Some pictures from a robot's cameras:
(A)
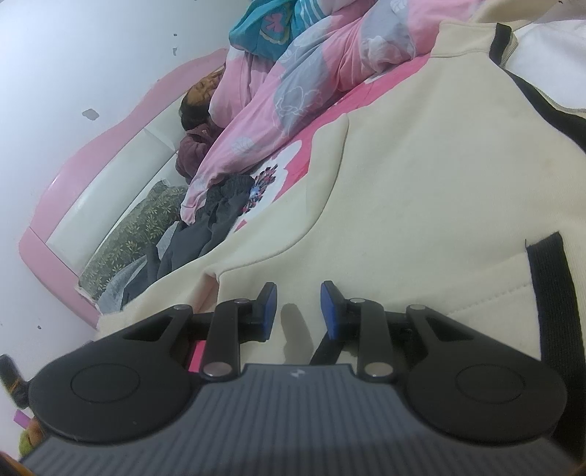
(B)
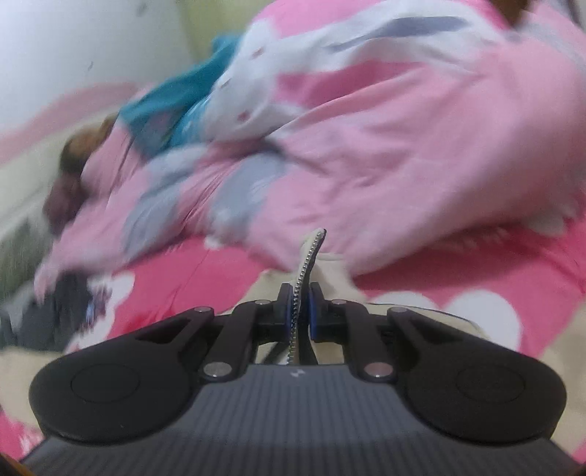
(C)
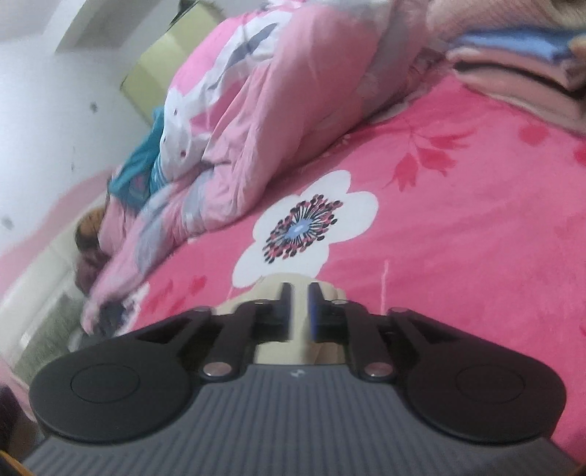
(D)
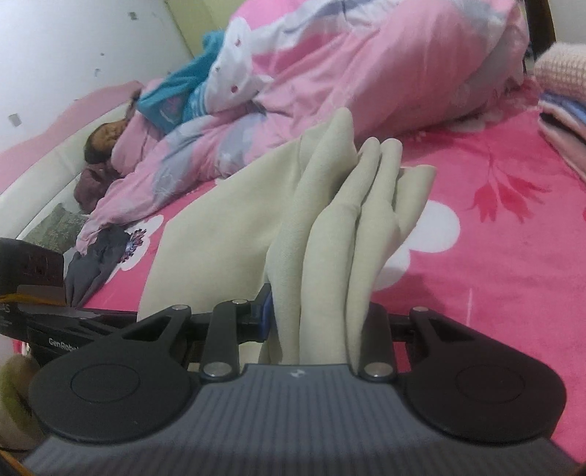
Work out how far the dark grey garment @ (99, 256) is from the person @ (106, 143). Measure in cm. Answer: 58.2
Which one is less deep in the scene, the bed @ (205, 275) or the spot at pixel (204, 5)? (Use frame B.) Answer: bed @ (205, 275)
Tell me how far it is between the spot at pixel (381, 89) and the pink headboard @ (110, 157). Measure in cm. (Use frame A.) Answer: 106.5
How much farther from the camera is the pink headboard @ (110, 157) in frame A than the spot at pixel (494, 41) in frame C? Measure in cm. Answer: 71.2
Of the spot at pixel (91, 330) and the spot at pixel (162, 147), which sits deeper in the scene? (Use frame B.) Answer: spot at pixel (162, 147)
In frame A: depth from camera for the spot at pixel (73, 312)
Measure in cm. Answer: 75.5
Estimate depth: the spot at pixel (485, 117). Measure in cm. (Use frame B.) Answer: 21.9
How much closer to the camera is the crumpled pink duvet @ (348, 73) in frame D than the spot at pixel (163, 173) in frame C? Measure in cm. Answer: 36.0
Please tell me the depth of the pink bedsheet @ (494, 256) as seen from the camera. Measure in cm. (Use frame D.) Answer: 23.5
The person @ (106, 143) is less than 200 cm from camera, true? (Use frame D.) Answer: yes
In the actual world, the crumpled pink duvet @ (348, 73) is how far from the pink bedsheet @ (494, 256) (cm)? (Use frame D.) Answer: 37.4
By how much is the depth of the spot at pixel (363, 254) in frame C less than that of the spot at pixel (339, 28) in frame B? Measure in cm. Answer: 13.5
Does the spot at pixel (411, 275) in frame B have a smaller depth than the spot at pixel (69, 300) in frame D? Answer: yes
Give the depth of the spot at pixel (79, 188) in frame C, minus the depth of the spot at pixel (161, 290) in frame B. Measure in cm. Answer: 80.5
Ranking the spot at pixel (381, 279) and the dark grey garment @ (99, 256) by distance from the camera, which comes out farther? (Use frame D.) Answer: dark grey garment @ (99, 256)
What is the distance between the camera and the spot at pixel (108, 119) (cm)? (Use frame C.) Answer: 167.4
